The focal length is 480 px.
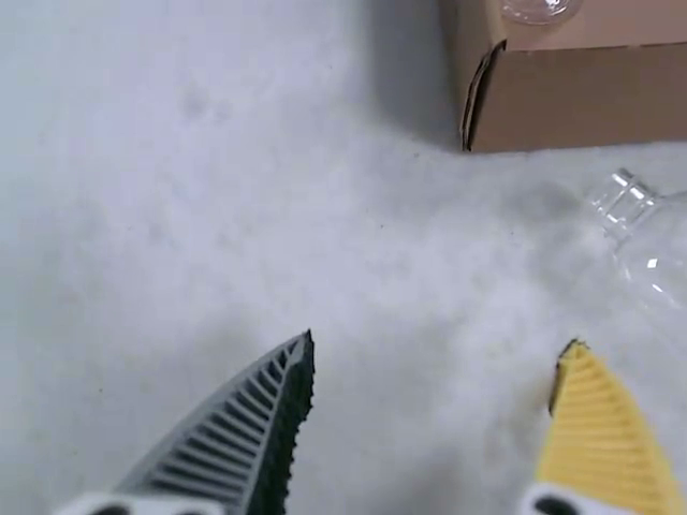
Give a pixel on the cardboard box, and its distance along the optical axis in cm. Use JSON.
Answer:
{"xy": [558, 97], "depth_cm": 14.6}

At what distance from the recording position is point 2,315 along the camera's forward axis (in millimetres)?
170

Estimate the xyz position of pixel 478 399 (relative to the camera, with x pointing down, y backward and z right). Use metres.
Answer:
(0.044, -0.152, 0.041)

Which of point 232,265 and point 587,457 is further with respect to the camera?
point 232,265

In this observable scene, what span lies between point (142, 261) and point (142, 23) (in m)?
0.115

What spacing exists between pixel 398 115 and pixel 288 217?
0.060 m

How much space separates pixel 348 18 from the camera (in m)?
0.208

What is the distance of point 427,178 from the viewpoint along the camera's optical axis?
179mm

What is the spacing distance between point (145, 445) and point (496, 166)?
0.153 meters

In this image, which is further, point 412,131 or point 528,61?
point 412,131

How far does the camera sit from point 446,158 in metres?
0.181

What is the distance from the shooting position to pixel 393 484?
145 millimetres

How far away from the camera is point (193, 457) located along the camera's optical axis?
0.085 metres

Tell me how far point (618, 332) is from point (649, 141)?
71 mm

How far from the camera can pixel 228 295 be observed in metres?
0.168

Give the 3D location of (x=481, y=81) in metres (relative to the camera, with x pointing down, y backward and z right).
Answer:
(-0.053, -0.146, 0.041)

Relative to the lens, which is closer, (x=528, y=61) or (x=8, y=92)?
(x=528, y=61)

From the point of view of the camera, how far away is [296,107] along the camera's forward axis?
0.193m
